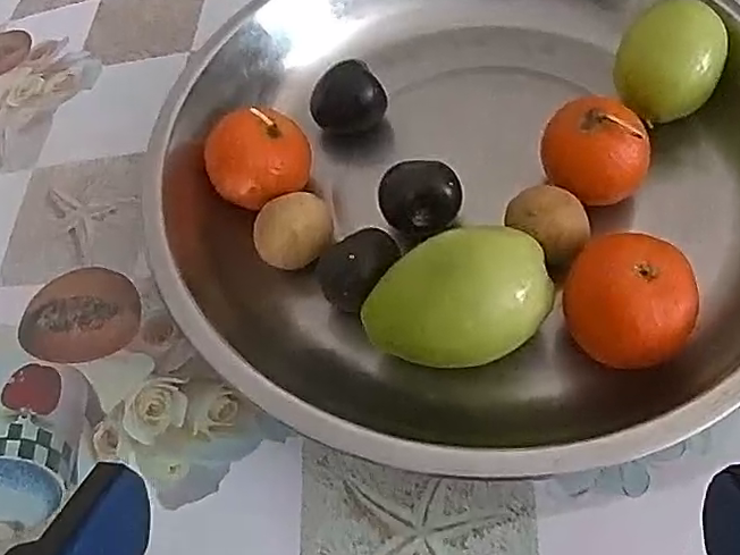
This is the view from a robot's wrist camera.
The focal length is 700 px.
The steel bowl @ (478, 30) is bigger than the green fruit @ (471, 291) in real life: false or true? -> true
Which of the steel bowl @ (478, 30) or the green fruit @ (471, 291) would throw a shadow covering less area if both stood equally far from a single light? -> the green fruit
